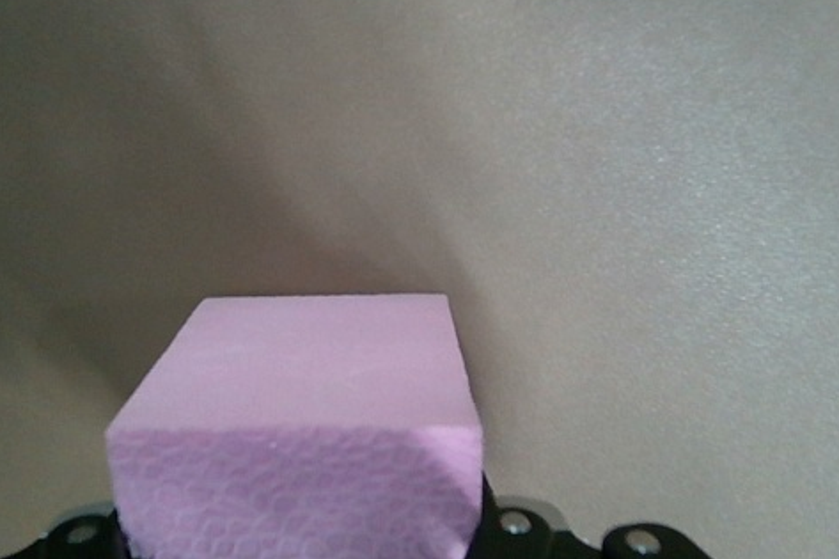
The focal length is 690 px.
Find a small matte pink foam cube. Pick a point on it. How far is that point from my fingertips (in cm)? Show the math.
Where the fingertips would meet: pixel (320, 456), depth ≈ 16.4 cm
Small matte pink foam cube: pixel (297, 451), depth ≈ 10.4 cm
Ahead = object depth − fingertip depth = 10.4 − 16.4 = -6.0 cm
Right of the fingertips ≈ 0.0 cm
Down from the fingertips ≈ -2.3 cm
Total distance = √(ahead² + right² + down²) = √((-6.0)² + 0.0² + (-2.3)²) = 6.4 cm
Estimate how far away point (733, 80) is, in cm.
14.6
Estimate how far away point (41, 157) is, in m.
0.163
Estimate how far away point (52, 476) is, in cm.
18.1
